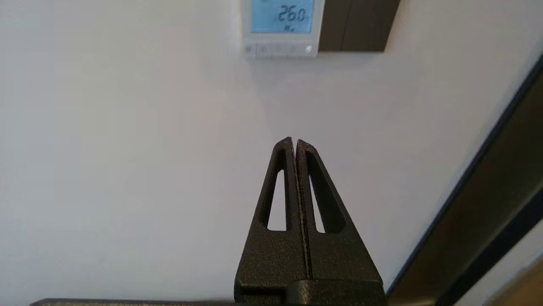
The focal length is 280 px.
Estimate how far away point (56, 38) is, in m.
0.261
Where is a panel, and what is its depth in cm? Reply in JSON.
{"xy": [282, 28], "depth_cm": 27.7}
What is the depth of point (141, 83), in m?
0.301
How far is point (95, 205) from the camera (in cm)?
39.6
